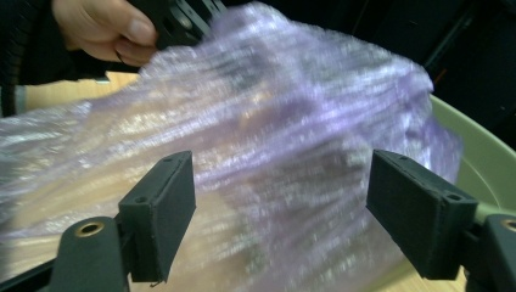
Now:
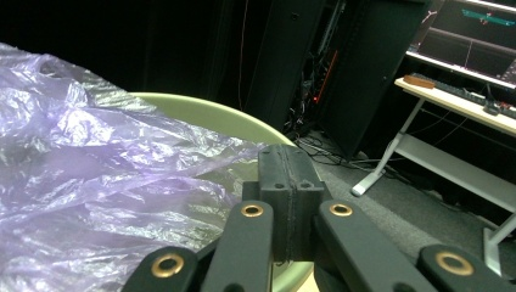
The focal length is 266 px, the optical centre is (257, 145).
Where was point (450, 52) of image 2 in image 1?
out of view
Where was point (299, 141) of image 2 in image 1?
hidden
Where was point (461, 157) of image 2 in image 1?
out of view
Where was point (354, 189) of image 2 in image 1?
hidden
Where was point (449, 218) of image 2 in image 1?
out of view
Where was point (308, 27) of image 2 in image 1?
[425, 38]
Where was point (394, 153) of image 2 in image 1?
hidden
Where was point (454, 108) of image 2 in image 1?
out of view
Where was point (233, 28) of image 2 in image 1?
[343, 28]
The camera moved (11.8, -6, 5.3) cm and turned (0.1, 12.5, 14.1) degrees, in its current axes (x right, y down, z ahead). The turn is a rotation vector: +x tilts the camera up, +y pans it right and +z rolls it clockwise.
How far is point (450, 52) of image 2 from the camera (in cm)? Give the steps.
Same point in image 1: out of view, so can't triangulate
Estimated depth ≈ 150.2 cm
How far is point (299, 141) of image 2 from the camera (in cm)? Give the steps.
Same point in image 1: hidden, so can't triangulate
Estimated depth ≈ 205.6 cm
